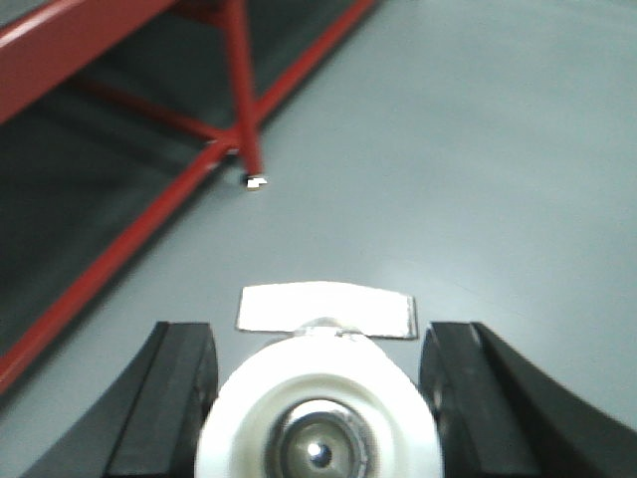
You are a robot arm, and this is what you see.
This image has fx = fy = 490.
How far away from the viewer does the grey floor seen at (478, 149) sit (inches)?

65in.

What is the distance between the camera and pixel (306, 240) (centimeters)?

144cm.

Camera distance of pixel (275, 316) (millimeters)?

166mm.

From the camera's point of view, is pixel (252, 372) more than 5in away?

No.

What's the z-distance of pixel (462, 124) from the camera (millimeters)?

1741mm.

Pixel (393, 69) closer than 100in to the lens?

Yes.

